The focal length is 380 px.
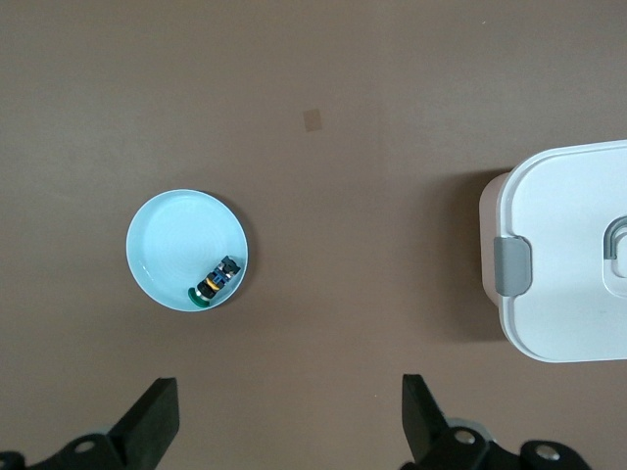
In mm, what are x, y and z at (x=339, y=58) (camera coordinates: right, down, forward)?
(32, -253, 527)

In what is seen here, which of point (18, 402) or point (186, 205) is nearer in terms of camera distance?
point (186, 205)

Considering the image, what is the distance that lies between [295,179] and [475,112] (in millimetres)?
271

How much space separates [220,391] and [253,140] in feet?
1.314

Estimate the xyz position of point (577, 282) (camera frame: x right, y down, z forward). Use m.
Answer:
(0.282, 0.047, 0.407)

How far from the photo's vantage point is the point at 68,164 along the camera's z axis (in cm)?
57.0

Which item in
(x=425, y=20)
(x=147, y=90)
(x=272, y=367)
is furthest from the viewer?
(x=272, y=367)

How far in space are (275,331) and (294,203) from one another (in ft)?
0.664

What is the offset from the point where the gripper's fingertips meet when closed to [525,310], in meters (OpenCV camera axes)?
(0.241, 0.017, 0.251)

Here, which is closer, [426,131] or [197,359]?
[426,131]

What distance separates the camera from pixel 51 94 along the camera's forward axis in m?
0.555

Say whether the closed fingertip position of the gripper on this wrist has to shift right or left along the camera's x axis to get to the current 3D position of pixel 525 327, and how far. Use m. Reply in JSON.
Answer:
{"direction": "right", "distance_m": 0.242}

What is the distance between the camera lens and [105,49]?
0.542 metres

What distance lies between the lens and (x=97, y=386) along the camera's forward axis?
0.625 m

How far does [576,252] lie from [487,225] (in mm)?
104

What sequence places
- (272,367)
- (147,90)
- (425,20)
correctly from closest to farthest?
(425,20), (147,90), (272,367)

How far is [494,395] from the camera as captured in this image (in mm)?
591

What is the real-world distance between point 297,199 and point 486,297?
319mm

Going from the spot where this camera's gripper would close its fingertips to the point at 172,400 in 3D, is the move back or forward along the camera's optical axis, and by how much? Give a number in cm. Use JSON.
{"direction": "back", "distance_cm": 2.0}

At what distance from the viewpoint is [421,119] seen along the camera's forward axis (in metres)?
0.534

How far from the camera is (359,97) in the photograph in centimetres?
53.4

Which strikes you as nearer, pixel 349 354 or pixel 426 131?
pixel 426 131

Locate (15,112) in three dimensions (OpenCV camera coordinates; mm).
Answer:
(-450, -190, 562)

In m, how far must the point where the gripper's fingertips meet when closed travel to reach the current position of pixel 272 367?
0.465

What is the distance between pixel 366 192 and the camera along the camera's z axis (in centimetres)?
55.3

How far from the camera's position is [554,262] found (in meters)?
0.405

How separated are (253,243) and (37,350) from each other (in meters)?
0.408
